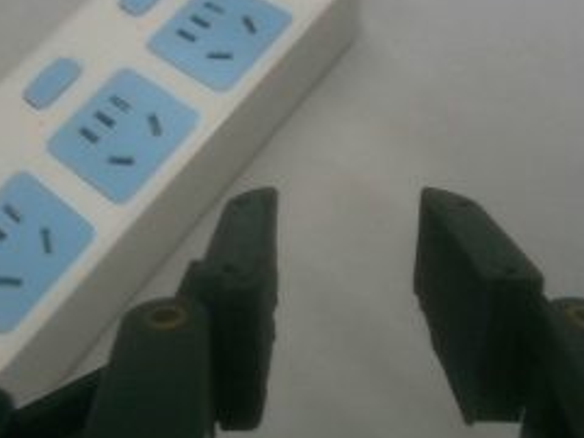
pixel x=6, y=40 z distance from camera (centimetres): 21
pixel x=329, y=208 depth estimate (centimetres): 17
pixel x=54, y=130 distance from lens (centimetres): 15
pixel x=144, y=74 depth value (centimetres): 16
